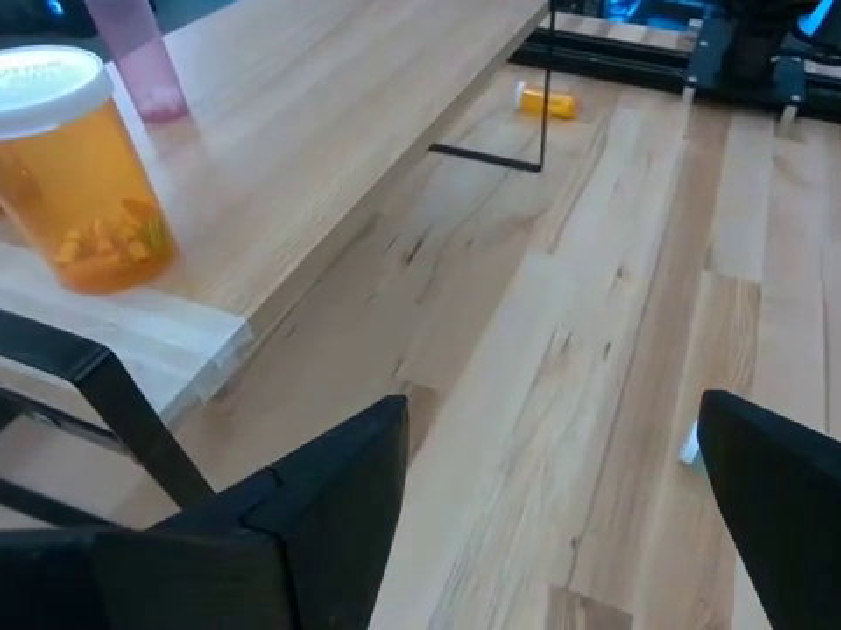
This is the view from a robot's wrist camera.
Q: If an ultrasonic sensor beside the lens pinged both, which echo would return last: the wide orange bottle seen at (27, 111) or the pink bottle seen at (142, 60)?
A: the pink bottle
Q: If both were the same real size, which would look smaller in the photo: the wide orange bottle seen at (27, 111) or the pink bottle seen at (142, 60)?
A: the pink bottle
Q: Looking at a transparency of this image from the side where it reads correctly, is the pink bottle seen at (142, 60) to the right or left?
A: left
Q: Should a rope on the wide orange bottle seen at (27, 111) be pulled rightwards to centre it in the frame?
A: yes
